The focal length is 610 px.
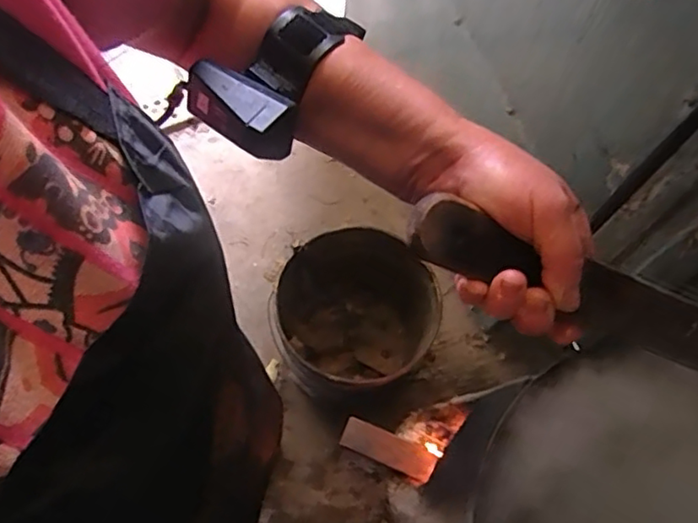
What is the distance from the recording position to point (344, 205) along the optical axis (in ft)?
4.917

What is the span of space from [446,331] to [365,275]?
27.5 cm

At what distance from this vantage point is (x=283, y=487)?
4.053 ft

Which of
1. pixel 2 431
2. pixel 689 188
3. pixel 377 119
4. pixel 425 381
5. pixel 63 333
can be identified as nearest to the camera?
pixel 2 431

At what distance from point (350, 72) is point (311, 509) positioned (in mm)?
1064

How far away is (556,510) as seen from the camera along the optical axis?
500 mm

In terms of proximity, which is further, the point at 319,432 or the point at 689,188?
the point at 319,432

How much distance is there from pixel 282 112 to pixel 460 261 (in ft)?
0.398

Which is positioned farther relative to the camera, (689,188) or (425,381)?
(425,381)

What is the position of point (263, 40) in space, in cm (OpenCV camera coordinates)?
(-4.9, -12.6, 34.3)

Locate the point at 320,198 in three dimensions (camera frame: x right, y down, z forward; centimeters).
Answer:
(-7.2, -15.6, 150.9)

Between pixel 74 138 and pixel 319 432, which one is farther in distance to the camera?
pixel 319 432

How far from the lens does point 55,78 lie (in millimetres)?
209

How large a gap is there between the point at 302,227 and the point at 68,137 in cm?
125.7

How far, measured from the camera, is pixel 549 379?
0.687 meters

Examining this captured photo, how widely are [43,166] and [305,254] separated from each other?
914 mm

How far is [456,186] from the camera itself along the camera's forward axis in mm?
314

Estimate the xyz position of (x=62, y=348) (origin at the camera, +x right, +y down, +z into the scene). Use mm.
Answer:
(-102, 31, 211)

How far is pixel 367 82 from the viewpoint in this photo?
33.4cm

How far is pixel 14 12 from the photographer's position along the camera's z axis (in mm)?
198

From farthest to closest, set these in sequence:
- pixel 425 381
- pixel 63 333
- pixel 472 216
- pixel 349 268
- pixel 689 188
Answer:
pixel 425 381, pixel 349 268, pixel 689 188, pixel 472 216, pixel 63 333

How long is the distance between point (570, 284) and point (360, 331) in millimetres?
1016

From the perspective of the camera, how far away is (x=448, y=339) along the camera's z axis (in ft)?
4.510
